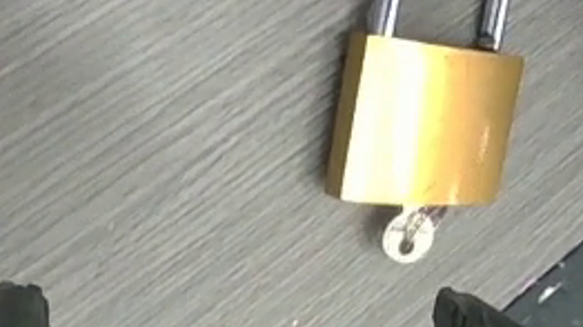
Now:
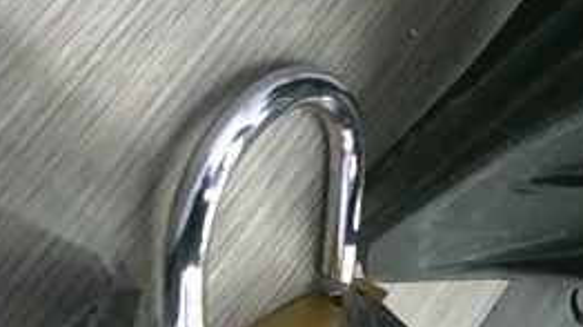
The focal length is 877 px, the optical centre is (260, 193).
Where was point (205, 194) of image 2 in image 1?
out of view
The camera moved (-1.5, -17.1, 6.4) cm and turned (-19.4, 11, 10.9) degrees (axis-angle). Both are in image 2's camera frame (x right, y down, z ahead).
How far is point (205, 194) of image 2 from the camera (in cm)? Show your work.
Match in image 1: out of view, so can't triangulate
Depth ≈ 14.9 cm
